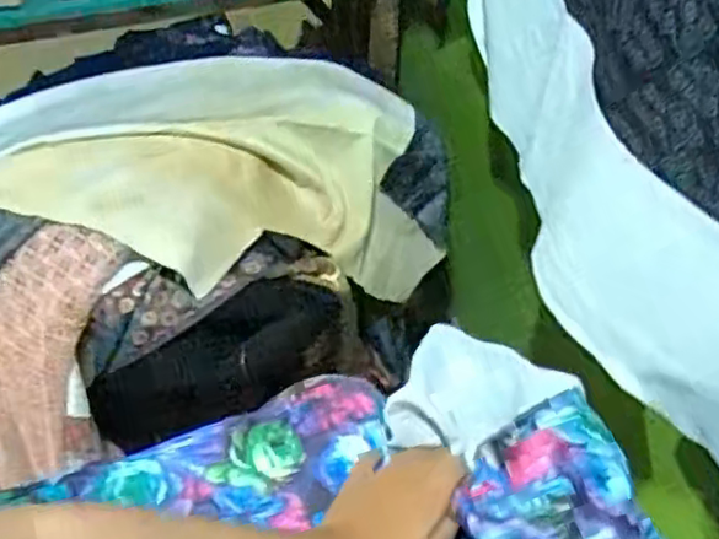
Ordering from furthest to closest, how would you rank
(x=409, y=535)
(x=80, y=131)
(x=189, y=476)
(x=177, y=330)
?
(x=80, y=131), (x=177, y=330), (x=189, y=476), (x=409, y=535)

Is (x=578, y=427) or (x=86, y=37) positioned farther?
(x=86, y=37)

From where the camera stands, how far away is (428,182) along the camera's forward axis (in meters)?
1.075

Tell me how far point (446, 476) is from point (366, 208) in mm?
485

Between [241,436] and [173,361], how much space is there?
0.841 feet

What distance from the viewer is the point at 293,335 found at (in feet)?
2.866

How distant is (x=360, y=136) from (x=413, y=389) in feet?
1.518

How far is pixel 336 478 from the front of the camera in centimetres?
60.5

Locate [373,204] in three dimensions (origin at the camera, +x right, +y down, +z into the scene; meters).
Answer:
(0.017, -0.081, 0.994)

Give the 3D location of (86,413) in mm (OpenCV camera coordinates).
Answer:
(-302, 159, 888)

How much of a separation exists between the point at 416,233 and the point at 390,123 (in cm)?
17.0

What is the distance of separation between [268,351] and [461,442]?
1.108ft

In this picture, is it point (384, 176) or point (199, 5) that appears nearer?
point (384, 176)

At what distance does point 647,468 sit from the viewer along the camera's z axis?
3.110 ft

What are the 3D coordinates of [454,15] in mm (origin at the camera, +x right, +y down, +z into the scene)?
(161, -433, 1365)

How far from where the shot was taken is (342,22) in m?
1.396

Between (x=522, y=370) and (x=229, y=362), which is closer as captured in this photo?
(x=522, y=370)

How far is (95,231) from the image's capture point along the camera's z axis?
0.836m

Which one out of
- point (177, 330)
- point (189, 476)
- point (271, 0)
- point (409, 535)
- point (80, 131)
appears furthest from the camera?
point (271, 0)

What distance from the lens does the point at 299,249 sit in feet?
3.010

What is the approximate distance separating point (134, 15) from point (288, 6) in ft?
0.808

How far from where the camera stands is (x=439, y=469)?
1.842 ft

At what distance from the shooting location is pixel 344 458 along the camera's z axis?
612 mm
